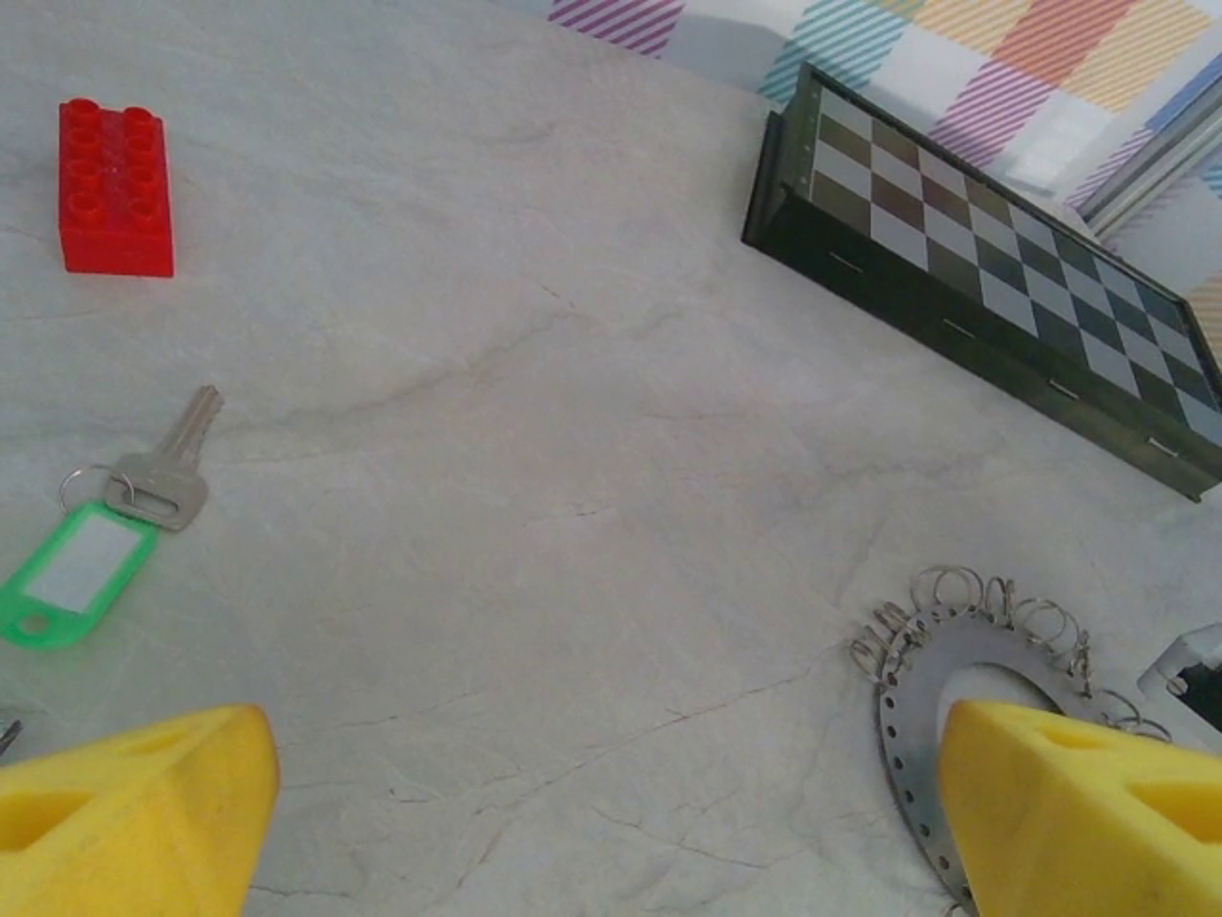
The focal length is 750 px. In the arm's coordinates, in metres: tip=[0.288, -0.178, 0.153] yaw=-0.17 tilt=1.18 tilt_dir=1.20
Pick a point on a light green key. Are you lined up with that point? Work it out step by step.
Light green key: at (84, 568)
Where the gripper would land if it went straight down: (377, 904)
Gap right in the picture ≈ -0.091 m
Gap up in the picture ≈ 0.071 m
Picture right, in the arm's axes = (cos(yaw), sin(yaw)) = (cos(-0.17), sin(-0.17)) = (0.986, -0.169)
Picture up, in the arm's axes = (-sin(yaw), cos(yaw)) = (0.169, 0.986)
Move = gap right × picture right + gap up × picture up = -0.091 × (0.986, -0.169) + 0.071 × (0.169, 0.986) = (-0.078, 0.085) m
Target = tip + move = (0.288, -0.178) + (-0.078, 0.085) = (0.210, -0.093) m
Distance to move = √((-0.078)² + 0.085²) = 0.115 m
Lined up (within 0.02 m)? 0.115 ≥ 0.02, so no
